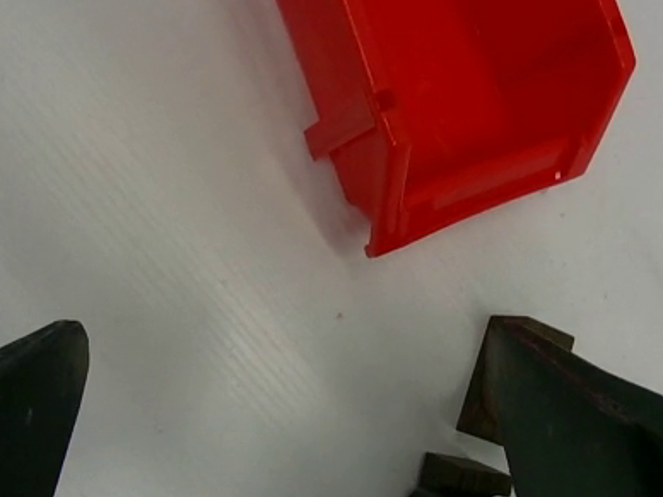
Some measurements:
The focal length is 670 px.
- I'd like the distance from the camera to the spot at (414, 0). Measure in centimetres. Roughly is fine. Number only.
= 33
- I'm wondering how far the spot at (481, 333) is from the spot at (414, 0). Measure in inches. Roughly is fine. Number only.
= 7
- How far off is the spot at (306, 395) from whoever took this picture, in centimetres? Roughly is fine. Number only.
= 30
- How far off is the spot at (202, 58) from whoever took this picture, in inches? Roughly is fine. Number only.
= 11
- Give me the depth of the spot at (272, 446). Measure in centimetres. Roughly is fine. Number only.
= 29
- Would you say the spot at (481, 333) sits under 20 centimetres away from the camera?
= No.
